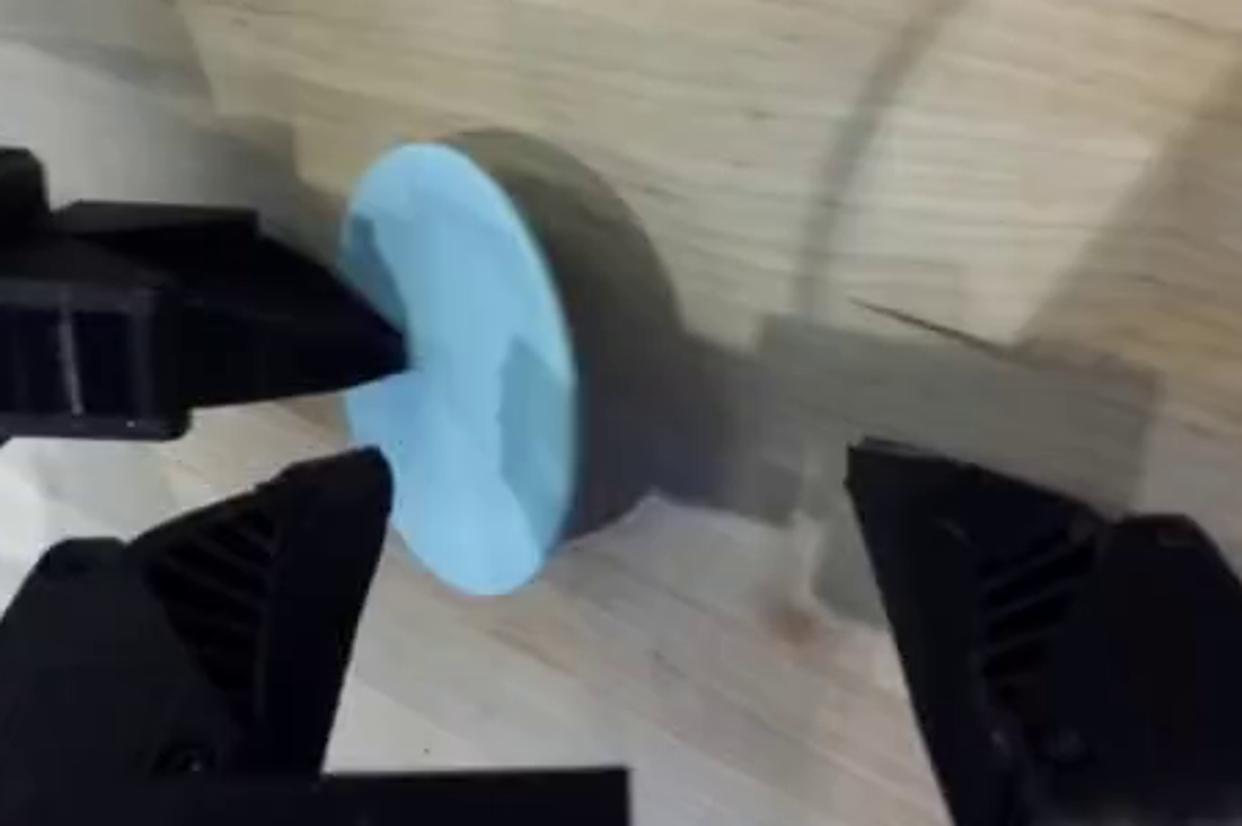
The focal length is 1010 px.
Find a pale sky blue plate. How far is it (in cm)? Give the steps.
Position in the image: (469, 419)
Opposite edges: (453, 148), (470, 591)
Span in the image = sqrt((470 - 453)^2 + (591 - 148)^2) = 443 px
Actual span ≈ 11.4 cm
Distance = focal length * actual span / span in the image = 1010 * 11.4 / 443 = 26.0 cm
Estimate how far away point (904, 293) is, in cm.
21.4
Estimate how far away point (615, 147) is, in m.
0.239
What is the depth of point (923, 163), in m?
0.204
